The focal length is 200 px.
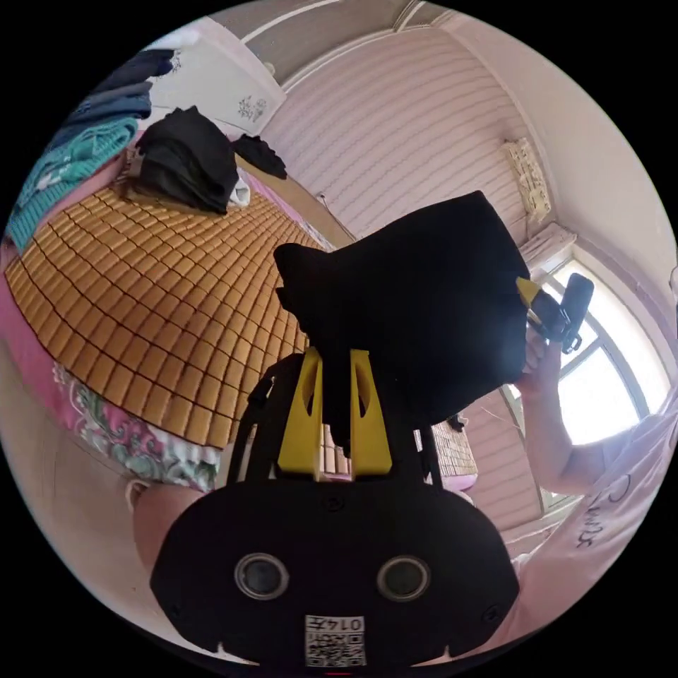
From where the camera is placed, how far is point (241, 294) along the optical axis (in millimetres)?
305

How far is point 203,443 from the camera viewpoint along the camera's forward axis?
15.9 centimetres

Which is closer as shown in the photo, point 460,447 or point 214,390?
point 214,390

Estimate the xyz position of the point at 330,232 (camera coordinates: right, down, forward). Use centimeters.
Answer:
(-6.4, -68.9, 109.0)

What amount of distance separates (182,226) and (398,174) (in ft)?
6.062

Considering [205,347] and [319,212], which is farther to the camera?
[319,212]

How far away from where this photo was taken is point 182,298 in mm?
213

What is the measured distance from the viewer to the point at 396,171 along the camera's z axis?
129.6 centimetres

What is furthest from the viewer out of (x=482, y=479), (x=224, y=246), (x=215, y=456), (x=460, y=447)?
(x=482, y=479)

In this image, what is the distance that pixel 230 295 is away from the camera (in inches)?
11.25

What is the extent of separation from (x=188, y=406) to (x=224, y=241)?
33.4 cm

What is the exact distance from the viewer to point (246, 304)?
304mm

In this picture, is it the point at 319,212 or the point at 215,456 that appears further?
the point at 319,212

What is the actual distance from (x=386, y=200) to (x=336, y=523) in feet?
6.716

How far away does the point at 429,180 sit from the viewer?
4.347 ft

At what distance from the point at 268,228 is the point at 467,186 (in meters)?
2.019

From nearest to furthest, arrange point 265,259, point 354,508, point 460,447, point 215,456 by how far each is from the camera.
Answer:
1. point 354,508
2. point 215,456
3. point 265,259
4. point 460,447

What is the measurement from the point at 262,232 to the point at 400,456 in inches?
23.08

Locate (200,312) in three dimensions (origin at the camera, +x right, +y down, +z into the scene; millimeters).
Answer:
(-191, -45, 228)

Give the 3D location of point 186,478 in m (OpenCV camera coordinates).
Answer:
(-0.156, 0.135, 0.137)

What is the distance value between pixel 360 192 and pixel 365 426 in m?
1.966

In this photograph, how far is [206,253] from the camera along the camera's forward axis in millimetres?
281

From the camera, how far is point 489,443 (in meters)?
1.247
